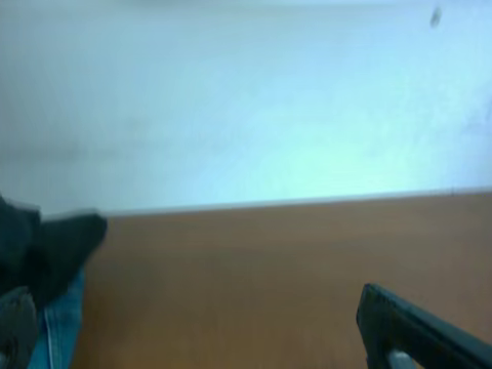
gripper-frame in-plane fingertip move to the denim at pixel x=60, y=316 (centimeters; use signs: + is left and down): 15, 21
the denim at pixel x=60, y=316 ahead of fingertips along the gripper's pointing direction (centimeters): 19
